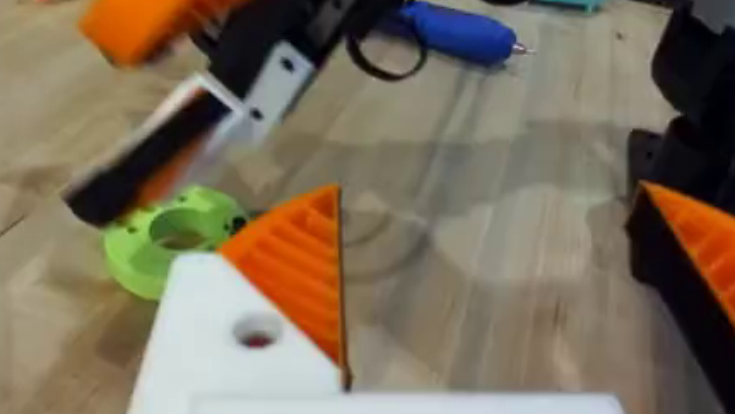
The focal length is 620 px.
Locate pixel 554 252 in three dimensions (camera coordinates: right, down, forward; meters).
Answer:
(0.128, 0.031, 0.436)

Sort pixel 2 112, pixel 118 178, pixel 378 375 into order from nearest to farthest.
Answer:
pixel 118 178, pixel 378 375, pixel 2 112

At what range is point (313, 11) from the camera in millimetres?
254

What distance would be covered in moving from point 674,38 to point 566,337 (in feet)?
0.713

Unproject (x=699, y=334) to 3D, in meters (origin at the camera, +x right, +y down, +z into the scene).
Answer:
(0.073, 0.028, 0.141)

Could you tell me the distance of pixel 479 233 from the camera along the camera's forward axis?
0.441 metres

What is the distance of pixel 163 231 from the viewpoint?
15.04 inches

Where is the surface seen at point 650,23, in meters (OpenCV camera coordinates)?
(0.366, -0.239, 0.814)

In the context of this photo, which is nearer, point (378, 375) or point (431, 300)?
point (378, 375)

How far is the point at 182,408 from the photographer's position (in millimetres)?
97

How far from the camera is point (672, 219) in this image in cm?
15.5

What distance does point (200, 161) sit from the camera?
28.0cm

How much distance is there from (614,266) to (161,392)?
0.390m

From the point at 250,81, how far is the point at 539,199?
28.6 centimetres

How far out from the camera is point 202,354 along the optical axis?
106 mm

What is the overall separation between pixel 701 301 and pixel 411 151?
1.237 ft

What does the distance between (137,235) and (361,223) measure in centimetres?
14.8

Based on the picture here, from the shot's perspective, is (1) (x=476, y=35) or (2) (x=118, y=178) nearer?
(2) (x=118, y=178)

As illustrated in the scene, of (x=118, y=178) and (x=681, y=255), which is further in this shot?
(x=118, y=178)

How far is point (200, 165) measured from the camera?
28.1cm

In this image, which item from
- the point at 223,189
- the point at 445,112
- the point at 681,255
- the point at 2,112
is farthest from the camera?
the point at 445,112

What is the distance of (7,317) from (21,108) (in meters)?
0.218

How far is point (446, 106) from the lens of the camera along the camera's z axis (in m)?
0.573
